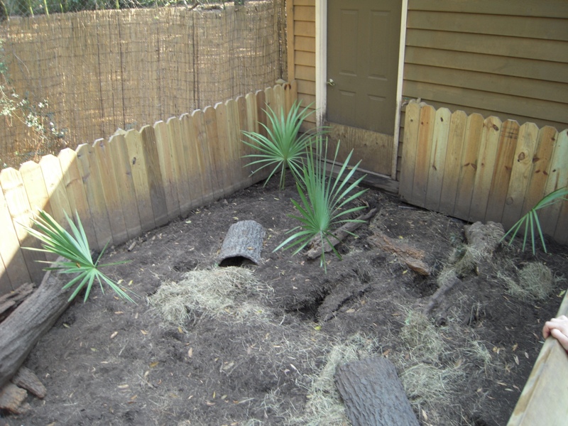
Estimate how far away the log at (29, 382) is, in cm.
277.3
